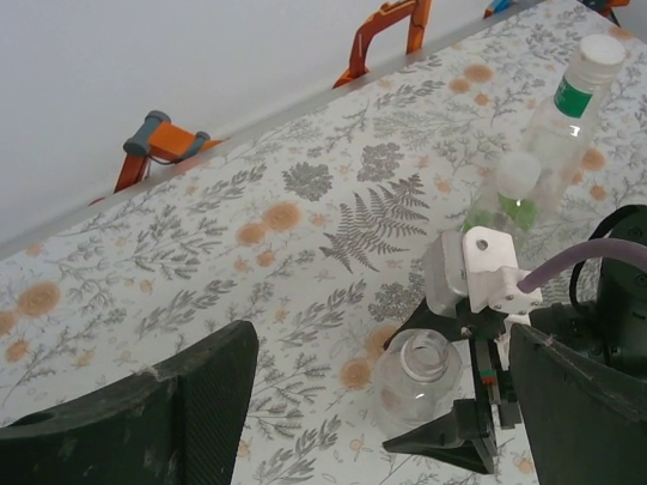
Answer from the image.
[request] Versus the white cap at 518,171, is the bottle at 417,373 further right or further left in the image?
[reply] Left
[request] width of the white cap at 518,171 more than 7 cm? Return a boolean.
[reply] False
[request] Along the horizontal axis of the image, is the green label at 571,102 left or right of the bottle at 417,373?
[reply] Right
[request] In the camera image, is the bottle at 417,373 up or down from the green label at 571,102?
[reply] Down
